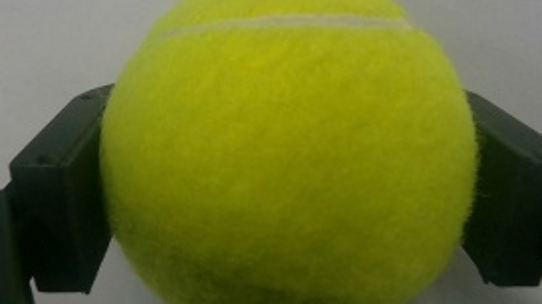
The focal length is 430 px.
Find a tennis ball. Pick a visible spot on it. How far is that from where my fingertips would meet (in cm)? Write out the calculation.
Where the fingertips would meet: at (275, 154), depth ≈ 11.2 cm
Tennis ball: at (286, 161), depth ≈ 5.9 cm
Ahead = object depth - fingertip depth = 5.9 - 11.2 = -5.3 cm
Right of the fingertips ≈ -0.3 cm
Down from the fingertips ≈ -0.3 cm
Total distance = √(ahead² + right² + down²) = √((-5.3)² + (-0.3)² + (-0.3)²) = 5.3 cm
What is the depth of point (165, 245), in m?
0.065
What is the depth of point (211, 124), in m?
0.060
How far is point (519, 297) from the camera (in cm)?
9.9
